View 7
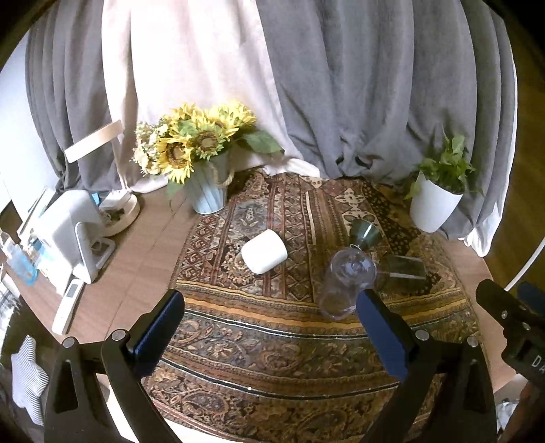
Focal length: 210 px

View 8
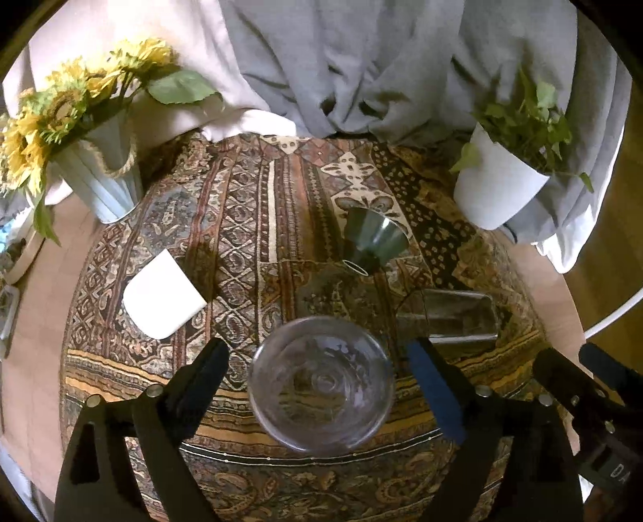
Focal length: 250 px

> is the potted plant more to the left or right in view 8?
right
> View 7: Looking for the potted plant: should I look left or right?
left
